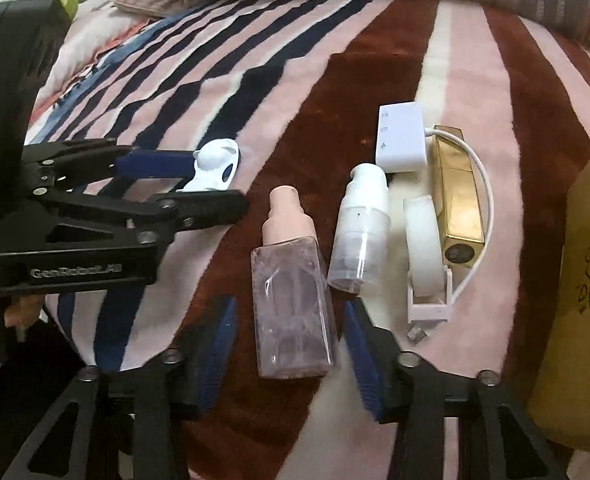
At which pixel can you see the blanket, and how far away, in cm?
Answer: [463, 68], 17.9 centimetres
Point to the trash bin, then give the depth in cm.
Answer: No trash bin visible.
